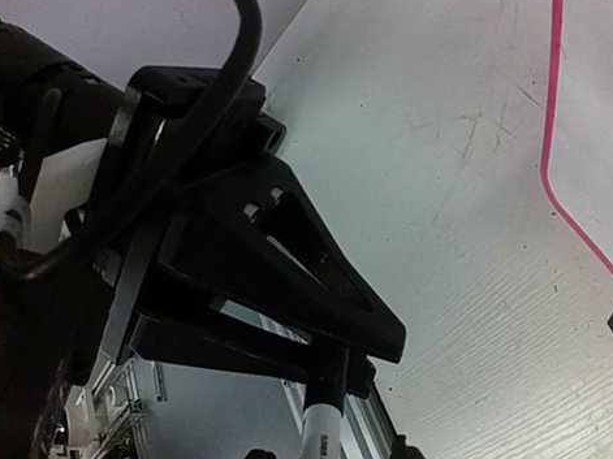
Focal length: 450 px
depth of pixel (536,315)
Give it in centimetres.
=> Depth: 28.5 centimetres.
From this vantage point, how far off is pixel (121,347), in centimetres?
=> Somewhere near 12.8 centimetres.
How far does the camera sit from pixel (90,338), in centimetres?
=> Depth: 7.9 centimetres.
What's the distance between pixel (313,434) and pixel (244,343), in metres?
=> ~0.038 metres
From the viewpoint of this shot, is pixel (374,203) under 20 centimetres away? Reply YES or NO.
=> NO
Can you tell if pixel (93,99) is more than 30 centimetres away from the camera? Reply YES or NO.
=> NO
